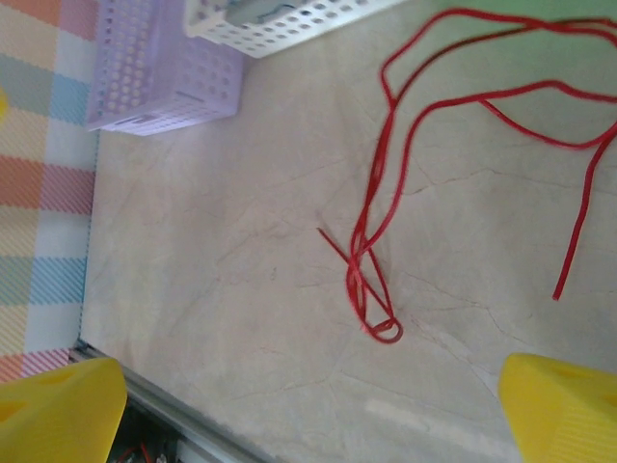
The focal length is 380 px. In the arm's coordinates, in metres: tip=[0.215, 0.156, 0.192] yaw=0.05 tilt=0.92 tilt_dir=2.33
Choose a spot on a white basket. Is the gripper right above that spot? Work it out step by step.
White basket: at (290, 26)
Spot straight below the gripper: (502, 333)
Gap right in the image ≈ -0.132 m
Gap up in the image ≈ 0.253 m
Image right, in the arm's axes = (cos(yaw), sin(yaw)) = (cos(0.05), sin(0.05)) = (0.999, 0.050)
Image up, in the arm's axes = (-sin(yaw), cos(yaw)) = (-0.050, 0.999)
Move = gap right × image right + gap up × image up = -0.132 × (0.999, 0.050) + 0.253 × (-0.050, 0.999) = (-0.145, 0.246) m
Target = tip + move = (0.215, 0.156) + (-0.145, 0.246) = (0.070, 0.402) m
Length of the move = √((-0.145)² + 0.246²) = 0.286 m
Lined up (within 0.02 m)? 0.286 ≥ 0.02, so no
